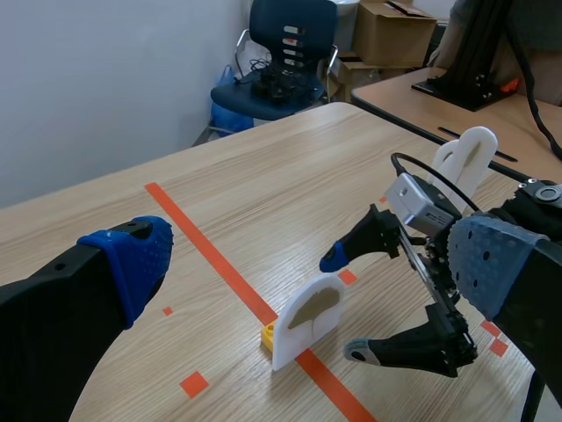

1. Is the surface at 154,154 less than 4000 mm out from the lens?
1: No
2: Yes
2
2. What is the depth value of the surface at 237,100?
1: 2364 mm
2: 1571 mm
2
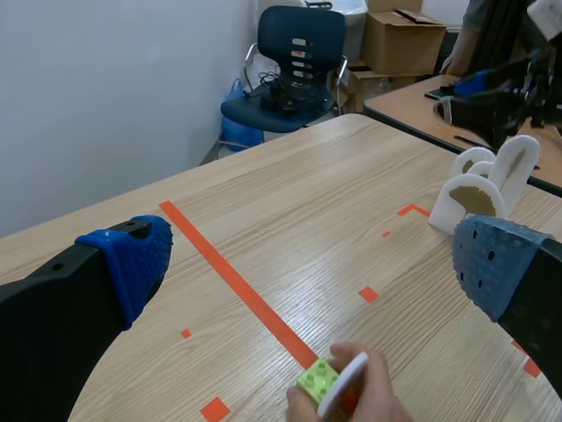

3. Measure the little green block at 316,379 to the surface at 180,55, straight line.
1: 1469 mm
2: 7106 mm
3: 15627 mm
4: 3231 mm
1
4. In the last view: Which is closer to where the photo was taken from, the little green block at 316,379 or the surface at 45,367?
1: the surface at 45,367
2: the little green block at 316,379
1
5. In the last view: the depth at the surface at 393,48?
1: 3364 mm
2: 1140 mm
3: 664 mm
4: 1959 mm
4
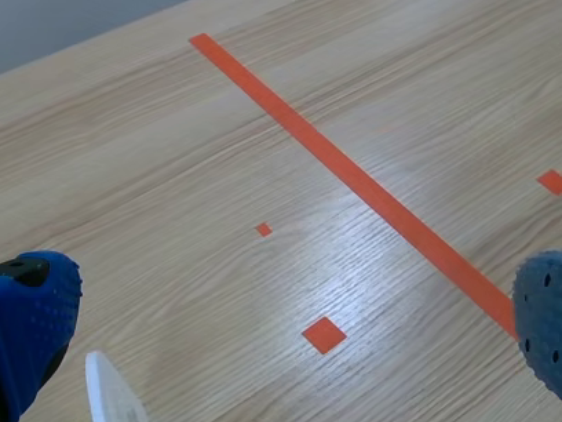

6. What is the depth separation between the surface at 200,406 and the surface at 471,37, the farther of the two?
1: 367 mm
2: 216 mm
2
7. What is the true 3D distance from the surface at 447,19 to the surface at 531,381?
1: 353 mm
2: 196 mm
1
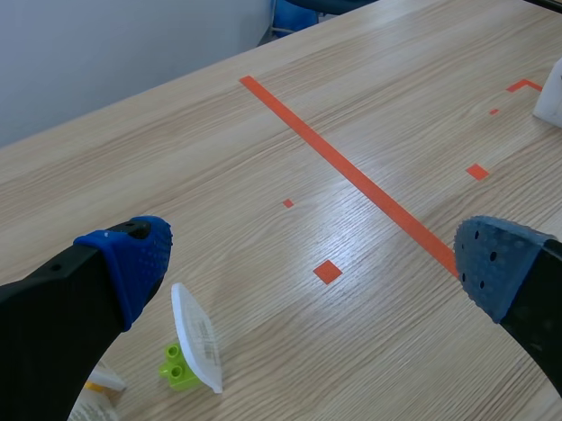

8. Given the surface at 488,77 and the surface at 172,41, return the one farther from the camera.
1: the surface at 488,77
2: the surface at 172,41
2
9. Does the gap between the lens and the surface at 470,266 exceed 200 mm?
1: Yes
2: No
2
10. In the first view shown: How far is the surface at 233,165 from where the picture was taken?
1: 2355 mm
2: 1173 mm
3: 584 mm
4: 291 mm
3
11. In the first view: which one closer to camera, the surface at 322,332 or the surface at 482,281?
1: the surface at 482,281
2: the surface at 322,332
1
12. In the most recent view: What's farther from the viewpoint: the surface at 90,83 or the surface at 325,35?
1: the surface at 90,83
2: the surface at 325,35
1
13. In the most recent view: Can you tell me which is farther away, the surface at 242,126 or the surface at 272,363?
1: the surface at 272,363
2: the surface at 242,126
2
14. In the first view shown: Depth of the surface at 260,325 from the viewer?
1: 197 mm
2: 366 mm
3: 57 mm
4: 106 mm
2
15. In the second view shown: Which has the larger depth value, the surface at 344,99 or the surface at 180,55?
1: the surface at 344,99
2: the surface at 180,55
1
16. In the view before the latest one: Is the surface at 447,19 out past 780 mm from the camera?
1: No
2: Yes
1
